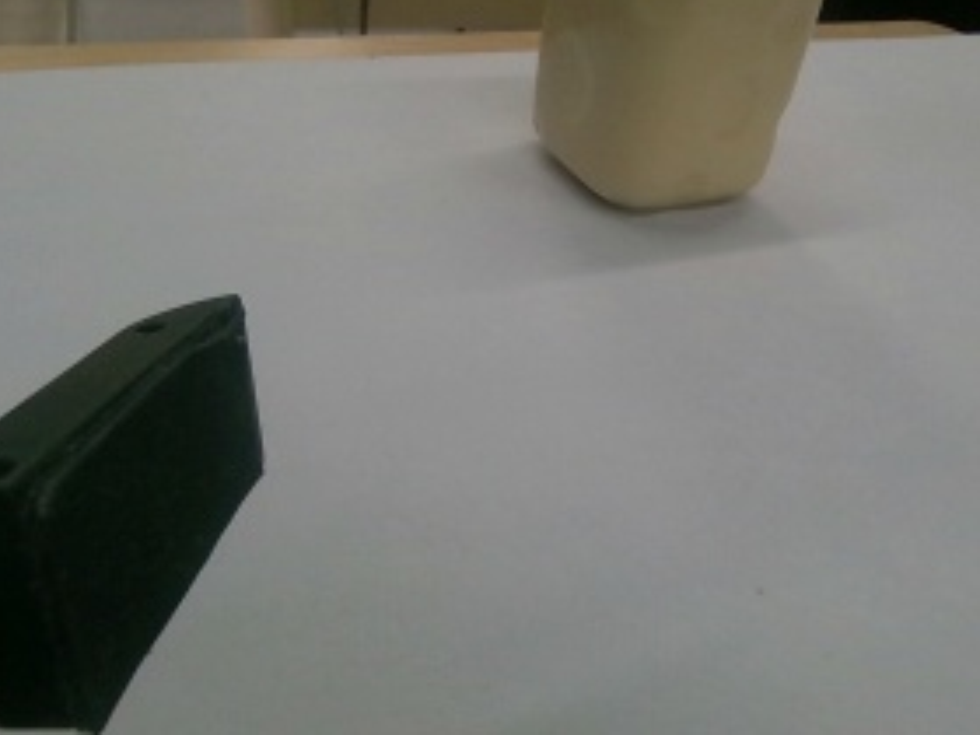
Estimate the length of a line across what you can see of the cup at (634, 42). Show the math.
Physical span ≈ 9.8 cm
Endpoints: (544, 30), (801, 65)
Apparent span = √((801 − 544)² + (65 − 30)²) = 259 px
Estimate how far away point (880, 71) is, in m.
0.51
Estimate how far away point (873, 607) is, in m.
0.17
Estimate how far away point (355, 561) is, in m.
0.16
